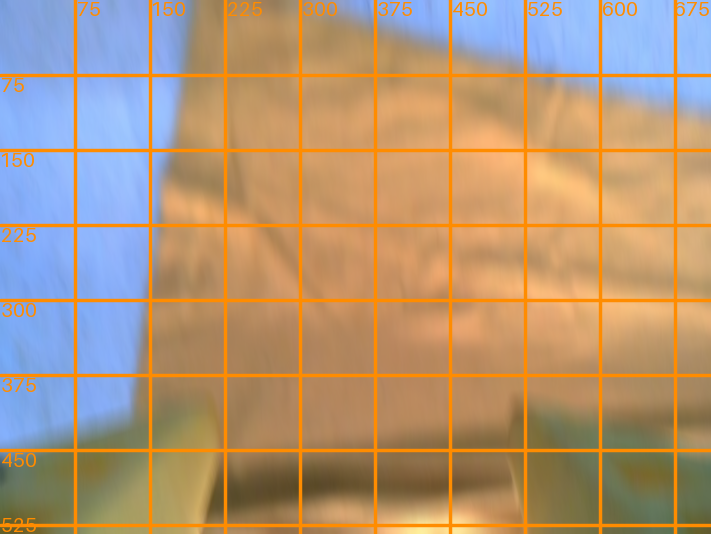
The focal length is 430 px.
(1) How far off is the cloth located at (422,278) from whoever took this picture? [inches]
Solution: 9.6 in.
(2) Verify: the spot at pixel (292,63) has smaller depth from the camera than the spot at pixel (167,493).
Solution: No.
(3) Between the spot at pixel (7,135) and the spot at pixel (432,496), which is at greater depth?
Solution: The spot at pixel (432,496).
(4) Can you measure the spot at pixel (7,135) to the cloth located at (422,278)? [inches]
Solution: 8.7 in.
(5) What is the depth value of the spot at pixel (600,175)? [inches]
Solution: 10.0 in.
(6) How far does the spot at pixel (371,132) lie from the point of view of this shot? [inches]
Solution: 9.1 in.
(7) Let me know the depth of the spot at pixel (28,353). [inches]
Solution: 8.5 in.
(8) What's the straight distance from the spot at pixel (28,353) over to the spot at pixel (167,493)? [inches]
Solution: 7.8 in.
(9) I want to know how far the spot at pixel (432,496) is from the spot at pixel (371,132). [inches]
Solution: 8.3 in.
